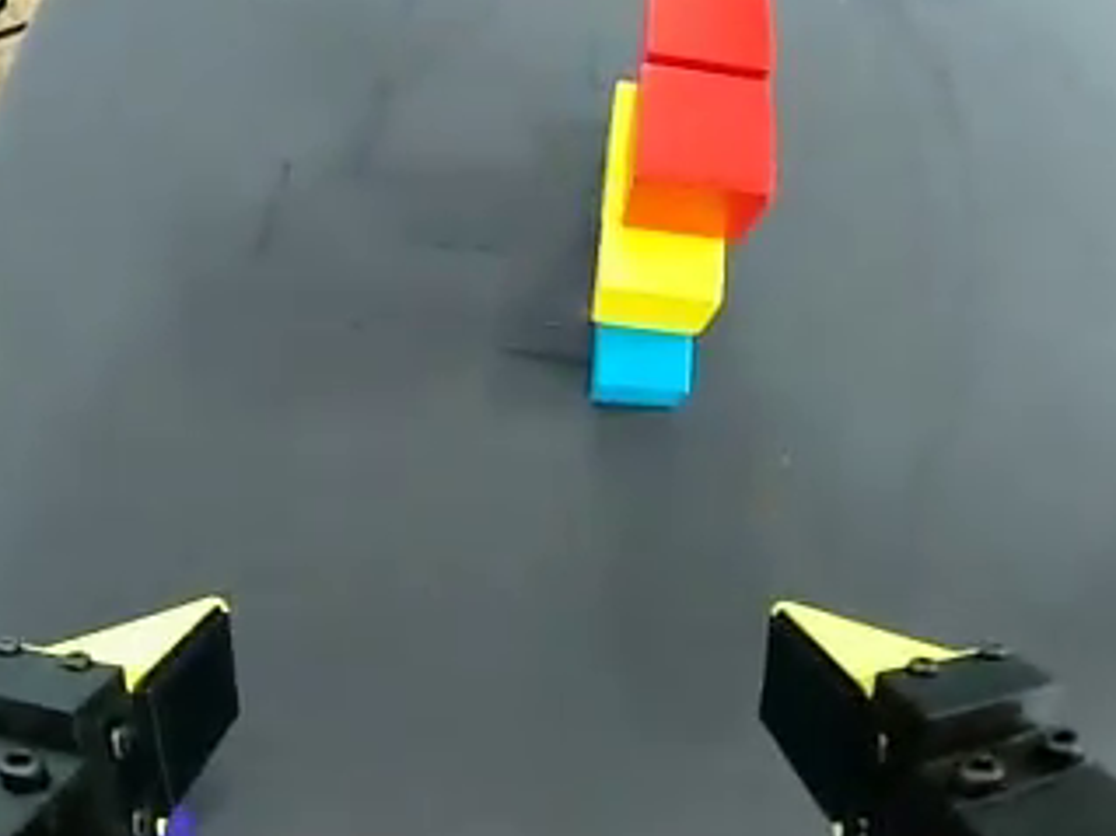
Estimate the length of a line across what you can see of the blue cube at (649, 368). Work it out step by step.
Real span ≈ 3.2 cm
Edges: (591, 364), (689, 372)
Span in pixels = √((689 - 591)² + (372 - 364)²) = 98 px
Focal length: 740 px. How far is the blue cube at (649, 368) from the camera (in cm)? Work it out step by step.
Distance = focal length · real span / span in pixels = 740 · 3.2 / 98 = 24.2 cm
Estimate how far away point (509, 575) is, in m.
0.247
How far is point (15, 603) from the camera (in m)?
0.248
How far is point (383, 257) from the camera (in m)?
0.276
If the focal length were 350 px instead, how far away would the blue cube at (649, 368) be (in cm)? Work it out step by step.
Distance = focal length · real span / span in pixels = 350 · 3.2 / 98 = 11.4 cm
